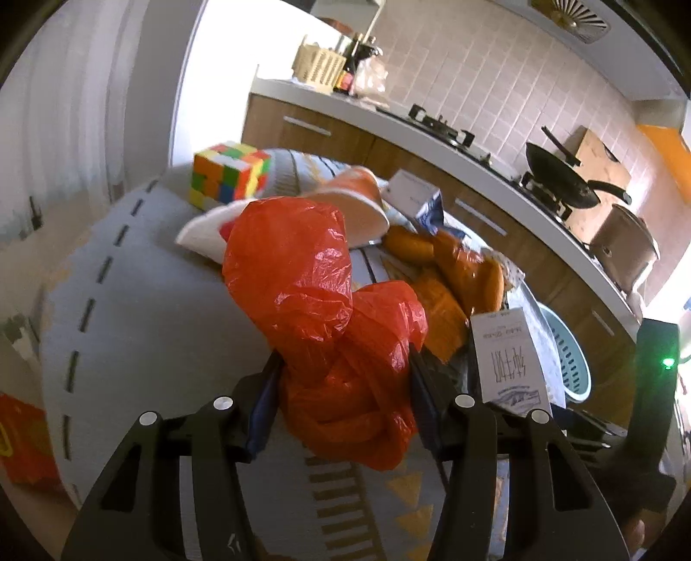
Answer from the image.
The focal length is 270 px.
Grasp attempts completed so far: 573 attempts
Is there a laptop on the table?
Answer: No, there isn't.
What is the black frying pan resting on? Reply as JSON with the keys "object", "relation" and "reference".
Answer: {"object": "black frying pan", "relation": "on", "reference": "stove"}
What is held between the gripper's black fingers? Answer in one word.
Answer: Bag
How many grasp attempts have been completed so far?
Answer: So far, 573 grasp attempts have been completed.
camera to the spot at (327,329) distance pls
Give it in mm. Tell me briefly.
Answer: 92 mm or so.
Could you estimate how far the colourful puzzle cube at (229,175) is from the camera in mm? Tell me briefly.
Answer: Estimated at 189 mm.
